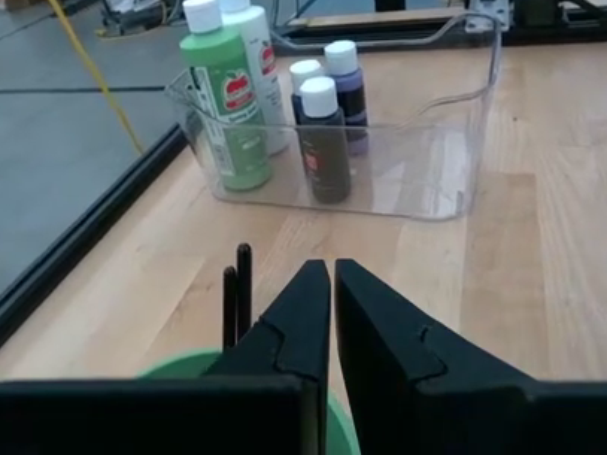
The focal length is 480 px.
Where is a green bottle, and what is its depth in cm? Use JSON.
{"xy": [212, 46], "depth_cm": 36.4}
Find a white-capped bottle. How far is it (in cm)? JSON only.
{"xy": [242, 15], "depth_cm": 40.0}
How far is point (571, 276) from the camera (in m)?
0.298
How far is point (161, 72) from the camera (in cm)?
316.1
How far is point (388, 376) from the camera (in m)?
0.069
